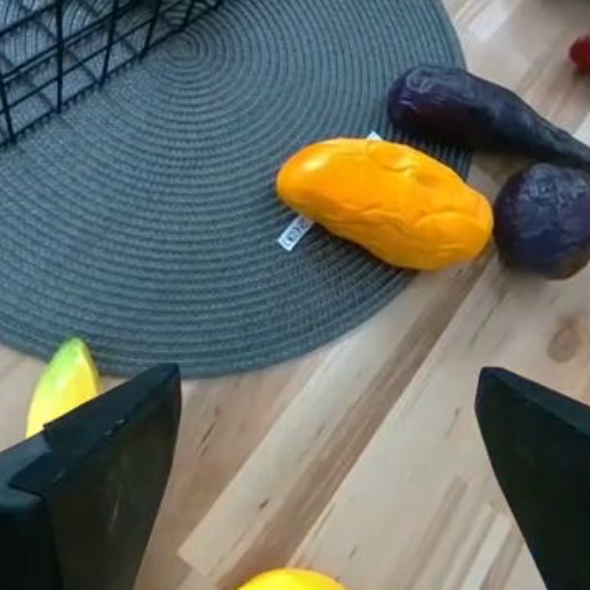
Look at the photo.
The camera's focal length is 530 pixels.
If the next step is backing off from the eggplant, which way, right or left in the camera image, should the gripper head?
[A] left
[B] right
A
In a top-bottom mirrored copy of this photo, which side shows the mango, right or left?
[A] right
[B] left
A
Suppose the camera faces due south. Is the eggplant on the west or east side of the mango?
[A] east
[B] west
B
